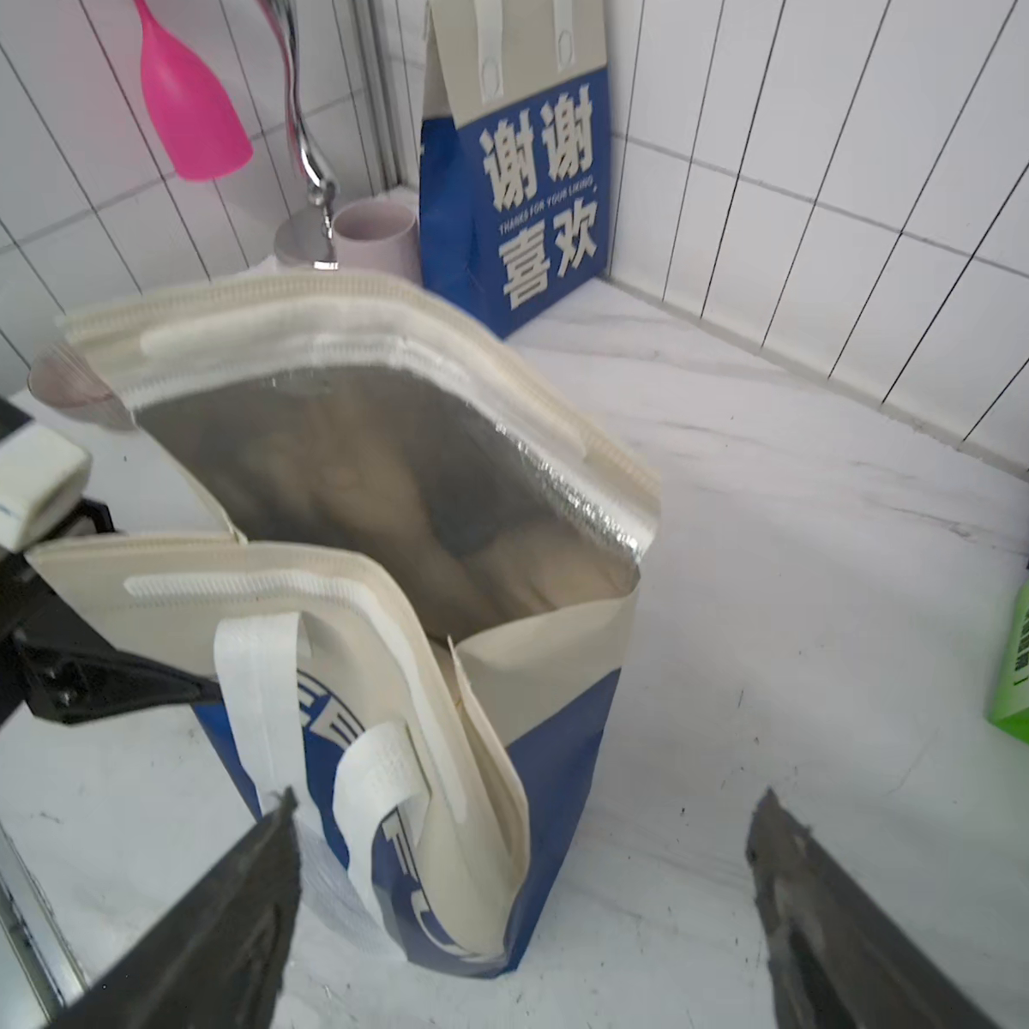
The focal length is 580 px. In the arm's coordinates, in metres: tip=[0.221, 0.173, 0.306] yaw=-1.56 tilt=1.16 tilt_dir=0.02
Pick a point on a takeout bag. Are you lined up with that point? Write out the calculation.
Takeout bag: pixel (400, 609)
Where the gripper would land, going straight down: (538, 972)
Offset right in the image ~ -0.036 m
Offset up in the image ~ 0.058 m
Image right, in the arm's axes = (cos(yaw), sin(yaw)) = (cos(-1.56), sin(-1.56)) = (0.011, -1.000)
Image up, in the arm's axes = (-sin(yaw), cos(yaw)) = (1.000, 0.011)
Move = offset right * image right + offset up * image up = -0.036 * (0.011, -1.000) + 0.058 * (1.000, 0.011) = (0.058, 0.037) m
Goal = tip + move = (0.221, 0.173) + (0.058, 0.037) = (0.279, 0.210) m
Length of the move = sqrt(0.058**2 + 0.037**2) = 0.069 m
Lined up (within 0.02 m)? 0.069 >= 0.02, so no
